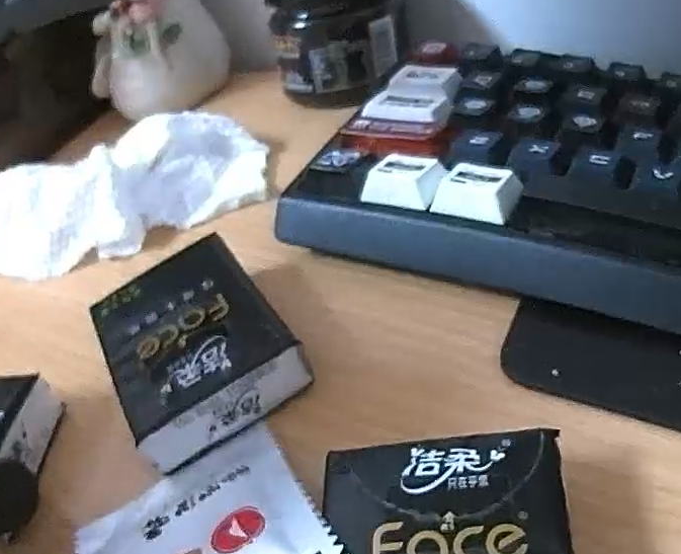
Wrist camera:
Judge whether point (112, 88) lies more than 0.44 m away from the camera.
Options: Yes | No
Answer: No
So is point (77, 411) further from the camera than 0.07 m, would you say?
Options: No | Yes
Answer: Yes
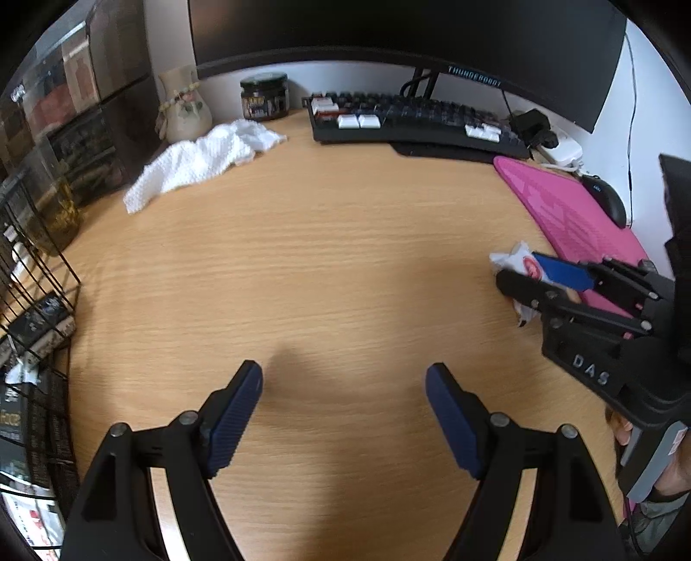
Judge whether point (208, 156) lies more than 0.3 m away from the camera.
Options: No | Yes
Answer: No
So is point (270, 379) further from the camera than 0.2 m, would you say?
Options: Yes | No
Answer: No
